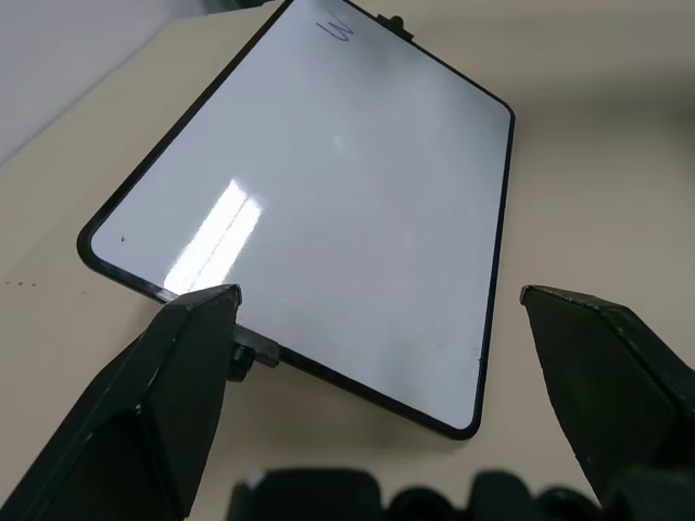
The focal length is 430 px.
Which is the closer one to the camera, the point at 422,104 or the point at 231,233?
the point at 231,233

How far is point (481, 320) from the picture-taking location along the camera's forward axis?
208mm

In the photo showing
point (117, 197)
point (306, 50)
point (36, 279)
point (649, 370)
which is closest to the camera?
point (649, 370)

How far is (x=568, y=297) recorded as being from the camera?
85mm

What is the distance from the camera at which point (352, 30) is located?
0.919 ft

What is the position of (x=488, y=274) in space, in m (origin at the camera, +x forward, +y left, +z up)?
(0.224, -0.073, -0.006)

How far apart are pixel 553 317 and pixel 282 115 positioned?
0.561 feet

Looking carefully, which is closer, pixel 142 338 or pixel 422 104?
pixel 142 338

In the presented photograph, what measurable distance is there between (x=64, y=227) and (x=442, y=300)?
30.9 cm

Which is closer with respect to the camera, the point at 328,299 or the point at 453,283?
the point at 328,299

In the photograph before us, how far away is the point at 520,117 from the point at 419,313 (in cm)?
19.4

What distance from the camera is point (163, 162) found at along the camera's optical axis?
6.86 inches

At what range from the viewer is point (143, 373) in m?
0.062

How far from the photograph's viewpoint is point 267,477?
0.050 metres

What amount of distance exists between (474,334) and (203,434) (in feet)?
0.498

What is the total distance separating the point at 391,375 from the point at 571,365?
0.100 meters

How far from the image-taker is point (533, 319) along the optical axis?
3.93 inches

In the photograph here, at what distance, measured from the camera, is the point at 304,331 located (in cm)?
16.7

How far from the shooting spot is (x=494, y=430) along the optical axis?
18.1 centimetres

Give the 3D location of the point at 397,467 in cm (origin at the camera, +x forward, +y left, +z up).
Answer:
(18.0, -2.1, -8.7)

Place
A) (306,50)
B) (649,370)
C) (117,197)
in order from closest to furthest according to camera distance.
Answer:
(649,370), (117,197), (306,50)

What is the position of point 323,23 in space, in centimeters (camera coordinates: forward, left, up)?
(26.9, 1.6, 15.2)
